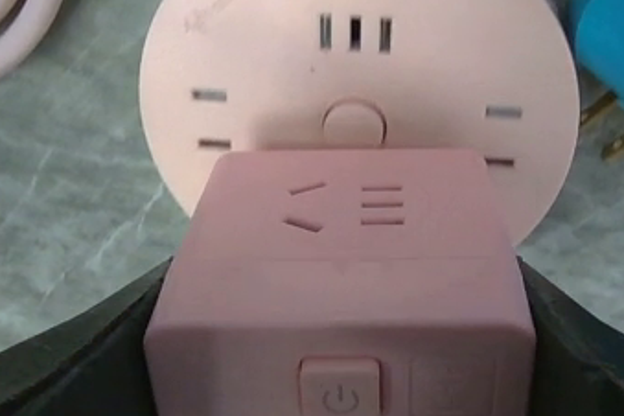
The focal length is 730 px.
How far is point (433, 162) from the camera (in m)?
0.144
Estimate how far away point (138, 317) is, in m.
0.111
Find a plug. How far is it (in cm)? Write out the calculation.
Position in the image: (341, 334)
Opposite edges: (148, 360), (531, 360)
Apparent span = 531 - 148 = 383 px
Real span ≈ 5.7 cm
Depth = focal length · real span / apparent span = 730 · 5.7 / 383 = 10.9 cm
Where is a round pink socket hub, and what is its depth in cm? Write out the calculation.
Position in the image: (365, 11)
Opposite edges: (150, 31), (573, 69)
Apparent span = √((573 - 150)² + (69 - 31)²) = 425 px
Real span ≈ 9.0 cm
Depth = focal length · real span / apparent span = 730 · 9.0 / 425 = 15.5 cm
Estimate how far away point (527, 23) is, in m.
0.148
